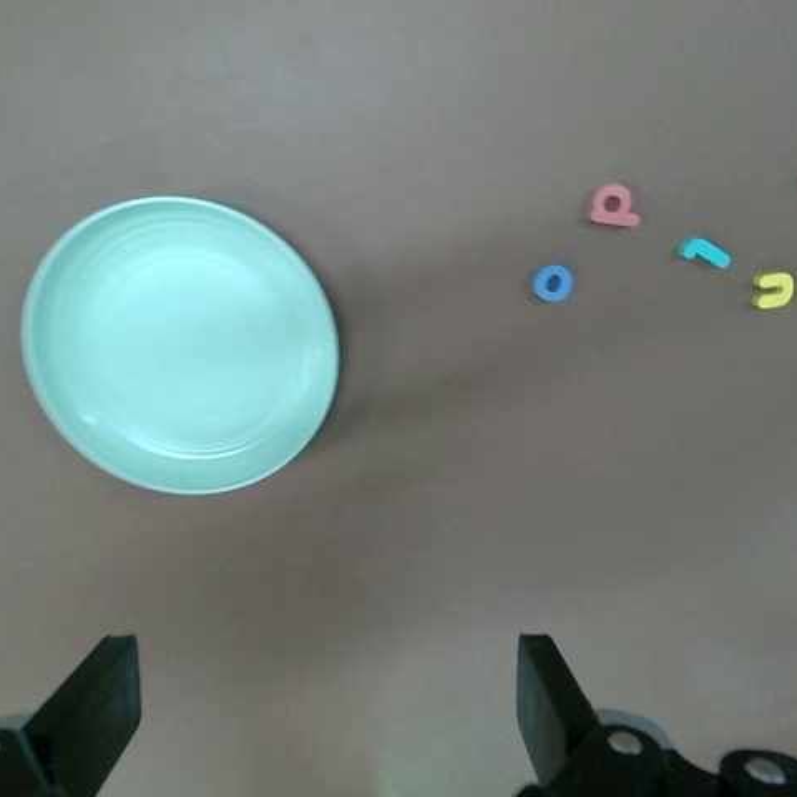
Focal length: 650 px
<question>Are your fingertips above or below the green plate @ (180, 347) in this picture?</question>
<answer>Below</answer>
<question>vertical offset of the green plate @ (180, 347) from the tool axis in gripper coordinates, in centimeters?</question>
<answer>7.7 up</answer>
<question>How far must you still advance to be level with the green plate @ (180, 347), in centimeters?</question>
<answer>27.6</answer>
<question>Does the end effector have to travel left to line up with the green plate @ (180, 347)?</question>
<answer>Yep</answer>
